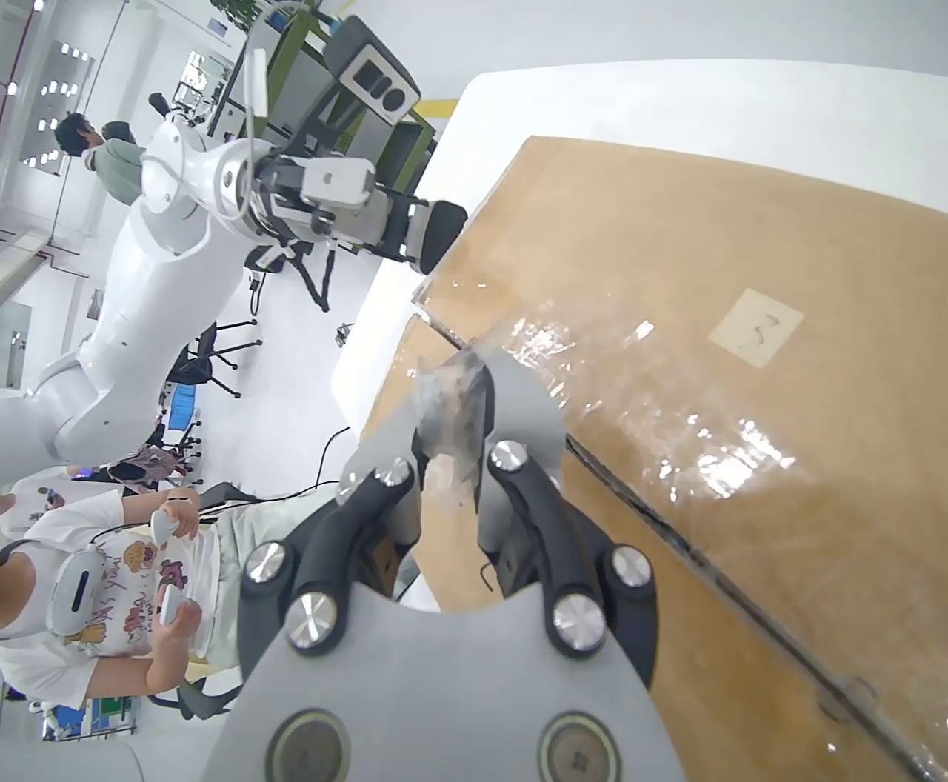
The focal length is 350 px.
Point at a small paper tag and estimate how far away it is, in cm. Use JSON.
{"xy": [756, 328], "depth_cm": 10.7}
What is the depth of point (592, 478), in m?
0.14
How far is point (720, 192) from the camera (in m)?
0.12
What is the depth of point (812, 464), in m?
0.09
